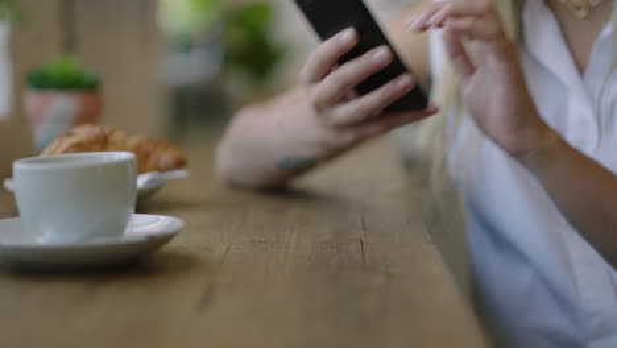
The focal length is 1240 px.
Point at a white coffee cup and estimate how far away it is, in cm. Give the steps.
Pixel: (75, 195)
Edges: (17, 199), (136, 190)
Span in pixels = sqrt((136 - 17)**2 + (199 - 190)**2) = 119 px
Physical span ~ 9.1 cm
Depth = focal length * physical span / span in pixels = 1240 * 9.1 / 119 = 94.8 cm
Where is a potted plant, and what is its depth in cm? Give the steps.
Pixel: (61, 99)
Edges: (33, 136), (86, 69)
Span in pixels = sqrt((86 - 33)**2 + (136 - 69)**2) = 85 px
Physical span ~ 10.2 cm
Depth = focal length * physical span / span in pixels = 1240 * 10.2 / 85 = 148.8 cm
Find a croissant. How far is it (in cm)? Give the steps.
Pixel: (119, 143)
Edges: (57, 137), (185, 157)
Span in pixels = sqrt((185 - 57)**2 + (157 - 137)**2) = 130 px
Physical span ~ 12.6 cm
Depth = focal length * physical span / span in pixels = 1240 * 12.6 / 130 = 120.2 cm
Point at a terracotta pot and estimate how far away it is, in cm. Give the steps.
Pixel: (59, 112)
Edges: (28, 120), (102, 100)
Span in pixels = sqrt((102 - 28)**2 + (120 - 100)**2) = 77 px
Physical span ~ 9.1 cm
Depth = focal length * physical span / span in pixels = 1240 * 9.1 / 77 = 146.5 cm
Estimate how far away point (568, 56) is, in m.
1.288
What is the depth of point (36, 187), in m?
0.939
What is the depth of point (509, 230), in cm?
131.2
